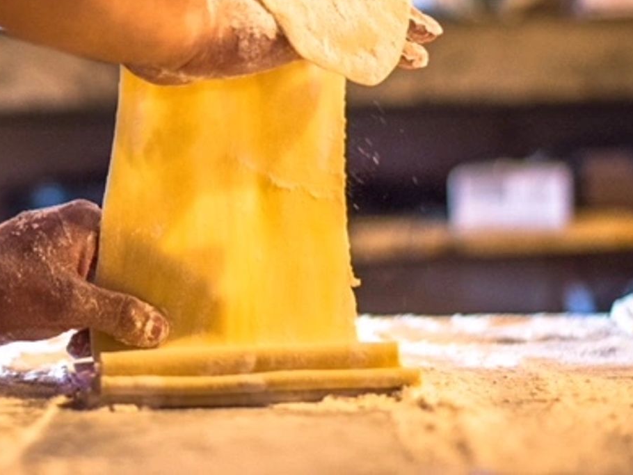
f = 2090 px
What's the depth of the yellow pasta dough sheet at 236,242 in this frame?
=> ~128.5 cm
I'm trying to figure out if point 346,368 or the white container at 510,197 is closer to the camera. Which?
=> Point 346,368
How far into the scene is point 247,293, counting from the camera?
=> ~128.0 cm
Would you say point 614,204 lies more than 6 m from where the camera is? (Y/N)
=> N
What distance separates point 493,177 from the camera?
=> ~265.9 cm
